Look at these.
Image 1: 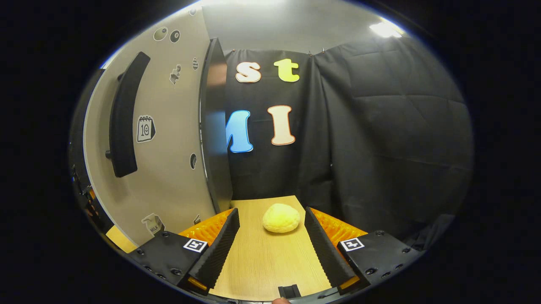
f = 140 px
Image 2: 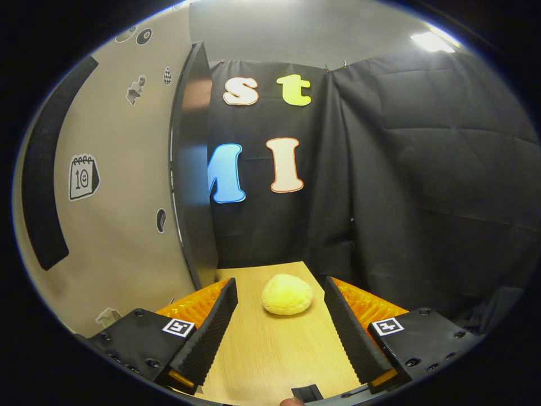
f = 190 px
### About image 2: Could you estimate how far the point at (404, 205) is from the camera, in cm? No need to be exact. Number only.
57

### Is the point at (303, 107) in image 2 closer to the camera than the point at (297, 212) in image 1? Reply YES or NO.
NO

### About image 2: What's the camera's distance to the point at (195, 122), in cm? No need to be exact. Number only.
41

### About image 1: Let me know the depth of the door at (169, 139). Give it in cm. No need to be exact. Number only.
19

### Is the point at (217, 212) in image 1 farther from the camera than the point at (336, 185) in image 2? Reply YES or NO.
NO

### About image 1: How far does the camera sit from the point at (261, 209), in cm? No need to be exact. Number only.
68

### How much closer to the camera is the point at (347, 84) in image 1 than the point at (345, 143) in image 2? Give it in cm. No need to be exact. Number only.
17

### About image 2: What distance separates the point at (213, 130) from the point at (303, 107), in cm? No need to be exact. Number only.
47

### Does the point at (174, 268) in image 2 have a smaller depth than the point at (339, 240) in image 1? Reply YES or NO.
NO

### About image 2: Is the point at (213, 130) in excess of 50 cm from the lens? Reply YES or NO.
YES

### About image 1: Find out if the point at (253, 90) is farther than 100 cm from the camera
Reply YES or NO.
NO

